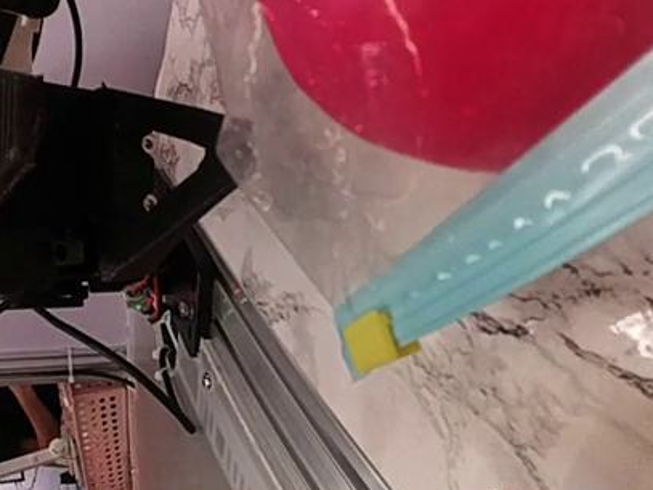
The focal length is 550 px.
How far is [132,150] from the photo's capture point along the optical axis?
176mm

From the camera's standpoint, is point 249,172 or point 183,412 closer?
point 249,172

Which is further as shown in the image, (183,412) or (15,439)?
(15,439)

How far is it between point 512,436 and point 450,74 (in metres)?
0.092

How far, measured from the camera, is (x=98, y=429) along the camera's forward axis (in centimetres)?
73.3

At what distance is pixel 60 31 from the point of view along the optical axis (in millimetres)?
474

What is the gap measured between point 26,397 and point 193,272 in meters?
1.065

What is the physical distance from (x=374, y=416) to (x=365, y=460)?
1.9cm

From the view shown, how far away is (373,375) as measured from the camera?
0.176m

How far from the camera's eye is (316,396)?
210 millimetres

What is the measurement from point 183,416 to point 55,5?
0.937 feet

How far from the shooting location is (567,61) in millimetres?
58

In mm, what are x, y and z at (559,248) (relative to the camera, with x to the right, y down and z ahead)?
(28, 0, 62)

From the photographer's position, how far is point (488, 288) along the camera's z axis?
0.074 meters

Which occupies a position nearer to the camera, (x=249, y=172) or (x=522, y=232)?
(x=522, y=232)

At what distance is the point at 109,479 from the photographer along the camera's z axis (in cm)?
79.0

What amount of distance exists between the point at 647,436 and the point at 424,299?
0.177ft

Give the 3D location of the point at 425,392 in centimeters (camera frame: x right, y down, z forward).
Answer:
(2.8, 4.2, 15.1)

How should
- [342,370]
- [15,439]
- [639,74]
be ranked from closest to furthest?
[639,74] < [342,370] < [15,439]

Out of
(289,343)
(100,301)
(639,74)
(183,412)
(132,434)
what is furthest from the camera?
(132,434)

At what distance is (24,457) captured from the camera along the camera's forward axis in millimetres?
1099

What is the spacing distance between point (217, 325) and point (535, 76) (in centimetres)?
28.5

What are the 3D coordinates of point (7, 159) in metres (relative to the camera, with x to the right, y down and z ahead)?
(-0.058, -0.015, 0.088)
